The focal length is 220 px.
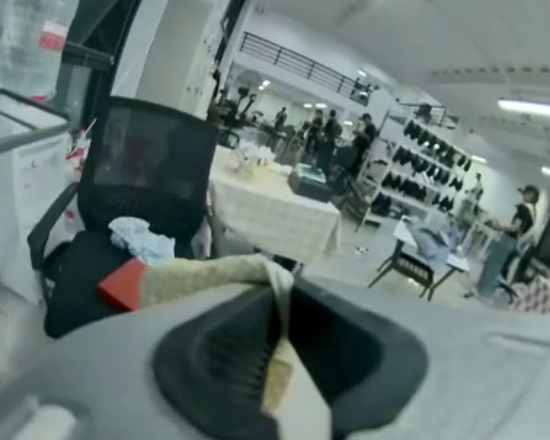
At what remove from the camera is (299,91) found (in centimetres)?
430.1

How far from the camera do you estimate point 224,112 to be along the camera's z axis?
4.129 metres

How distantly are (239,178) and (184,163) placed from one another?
284mm

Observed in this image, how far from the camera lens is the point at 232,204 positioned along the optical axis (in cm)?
94.7

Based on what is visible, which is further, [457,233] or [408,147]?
[408,147]

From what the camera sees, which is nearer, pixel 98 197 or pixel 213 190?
pixel 98 197

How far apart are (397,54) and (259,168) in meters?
3.388

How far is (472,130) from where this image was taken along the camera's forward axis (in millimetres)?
3306

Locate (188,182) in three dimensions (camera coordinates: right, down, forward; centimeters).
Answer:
(-34.0, -13.6, 81.7)

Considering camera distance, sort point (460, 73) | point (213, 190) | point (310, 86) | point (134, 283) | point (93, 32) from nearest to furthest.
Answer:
point (134, 283) < point (213, 190) < point (93, 32) < point (460, 73) < point (310, 86)

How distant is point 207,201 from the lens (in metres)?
0.873

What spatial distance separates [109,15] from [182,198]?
181.8 centimetres

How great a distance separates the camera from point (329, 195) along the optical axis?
3.706ft

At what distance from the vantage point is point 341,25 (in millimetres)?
2240

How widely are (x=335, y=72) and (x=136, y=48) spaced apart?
4.434m

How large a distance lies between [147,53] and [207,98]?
125.9cm

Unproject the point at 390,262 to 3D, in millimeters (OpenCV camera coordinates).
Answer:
(957, 389, 1755)

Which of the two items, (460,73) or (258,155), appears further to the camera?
(460,73)

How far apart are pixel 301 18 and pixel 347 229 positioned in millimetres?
2996

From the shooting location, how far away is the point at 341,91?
4.400 metres

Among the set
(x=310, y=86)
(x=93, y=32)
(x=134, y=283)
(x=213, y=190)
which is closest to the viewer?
(x=134, y=283)

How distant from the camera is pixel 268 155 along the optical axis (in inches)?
40.12

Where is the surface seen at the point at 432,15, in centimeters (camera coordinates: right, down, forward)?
(175.5, -207.8, 138.0)
